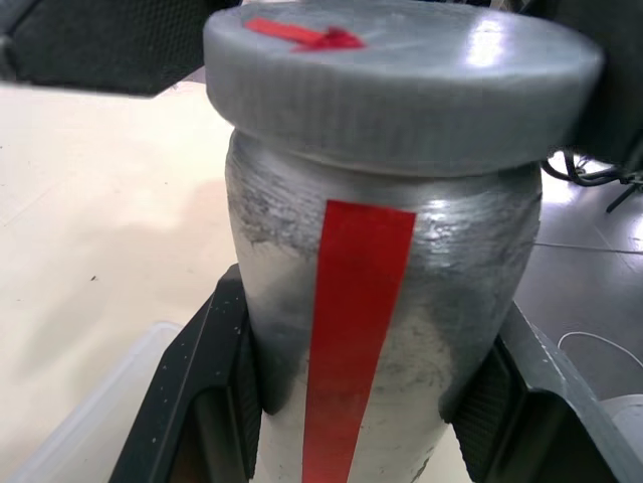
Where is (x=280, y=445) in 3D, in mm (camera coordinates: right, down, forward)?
(-9, 41, 79)

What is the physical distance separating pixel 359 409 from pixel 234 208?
3.7cm

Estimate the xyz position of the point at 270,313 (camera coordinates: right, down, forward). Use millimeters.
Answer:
(-8, 11, 60)

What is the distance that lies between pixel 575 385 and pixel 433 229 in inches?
1.30

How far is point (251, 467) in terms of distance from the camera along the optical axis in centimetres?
7.2

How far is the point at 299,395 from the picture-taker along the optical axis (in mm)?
66

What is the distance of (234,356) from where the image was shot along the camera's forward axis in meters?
0.06

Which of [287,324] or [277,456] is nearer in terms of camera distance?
[287,324]

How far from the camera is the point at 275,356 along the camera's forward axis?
64 millimetres

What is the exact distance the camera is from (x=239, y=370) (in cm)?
6.3

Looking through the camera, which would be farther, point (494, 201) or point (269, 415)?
point (269, 415)

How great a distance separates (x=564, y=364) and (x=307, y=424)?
4.3 cm

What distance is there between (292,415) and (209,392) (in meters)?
0.02

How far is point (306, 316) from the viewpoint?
0.187 ft

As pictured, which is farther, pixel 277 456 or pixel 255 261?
pixel 277 456

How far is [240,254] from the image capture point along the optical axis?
0.202 feet

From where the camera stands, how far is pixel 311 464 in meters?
0.08

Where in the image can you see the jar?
(373,303)
